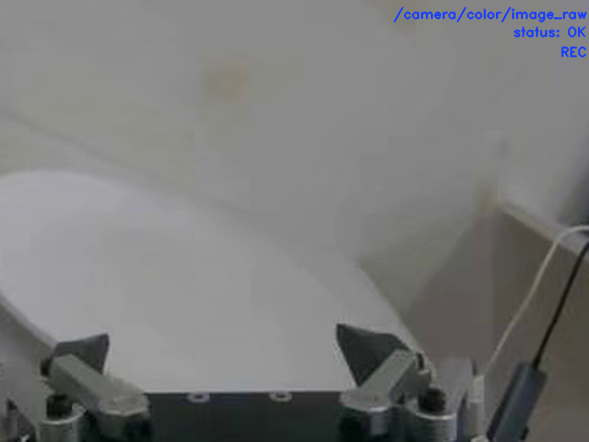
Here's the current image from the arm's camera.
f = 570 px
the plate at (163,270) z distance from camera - 17 inches.
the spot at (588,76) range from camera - 30 inches.
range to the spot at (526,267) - 32 inches.
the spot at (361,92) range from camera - 28 inches.
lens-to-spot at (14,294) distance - 11 inches.
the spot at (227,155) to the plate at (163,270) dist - 12 inches.
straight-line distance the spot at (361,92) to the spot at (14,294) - 21 inches.
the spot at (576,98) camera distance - 30 inches.
